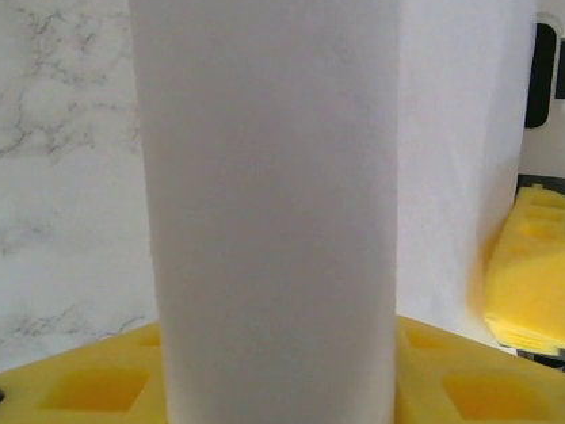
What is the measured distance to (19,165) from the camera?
0.313 m

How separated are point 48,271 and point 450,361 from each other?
0.309 meters

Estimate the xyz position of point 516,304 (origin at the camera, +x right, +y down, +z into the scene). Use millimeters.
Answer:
(64, 25, 145)

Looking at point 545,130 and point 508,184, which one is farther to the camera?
point 545,130

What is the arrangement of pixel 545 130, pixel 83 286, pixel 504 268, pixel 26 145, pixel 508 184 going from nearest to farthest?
1. pixel 504 268
2. pixel 508 184
3. pixel 545 130
4. pixel 26 145
5. pixel 83 286

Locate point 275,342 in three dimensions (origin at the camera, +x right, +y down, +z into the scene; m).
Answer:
(-0.001, 0.013, 0.056)

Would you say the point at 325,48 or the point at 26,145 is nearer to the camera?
the point at 325,48

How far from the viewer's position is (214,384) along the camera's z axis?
0.190 ft

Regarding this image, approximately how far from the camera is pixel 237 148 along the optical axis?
0.170 feet

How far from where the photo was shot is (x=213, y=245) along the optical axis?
0.177ft

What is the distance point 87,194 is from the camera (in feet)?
1.207

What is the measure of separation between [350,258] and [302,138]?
1.4cm

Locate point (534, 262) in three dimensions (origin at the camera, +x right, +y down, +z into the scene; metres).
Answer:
(0.069, 0.014, 0.146)

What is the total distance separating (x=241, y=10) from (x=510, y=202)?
0.472 ft

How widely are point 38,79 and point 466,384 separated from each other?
1.080ft

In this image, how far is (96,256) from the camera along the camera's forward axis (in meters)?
0.375

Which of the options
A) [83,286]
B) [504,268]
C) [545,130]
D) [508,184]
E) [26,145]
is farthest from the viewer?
[83,286]

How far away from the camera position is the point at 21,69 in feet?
1.029

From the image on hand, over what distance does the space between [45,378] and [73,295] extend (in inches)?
12.01

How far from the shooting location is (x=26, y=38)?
318 mm

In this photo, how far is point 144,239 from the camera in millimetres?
428

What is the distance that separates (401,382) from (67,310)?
1.048 ft

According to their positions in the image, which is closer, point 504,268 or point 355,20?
point 355,20
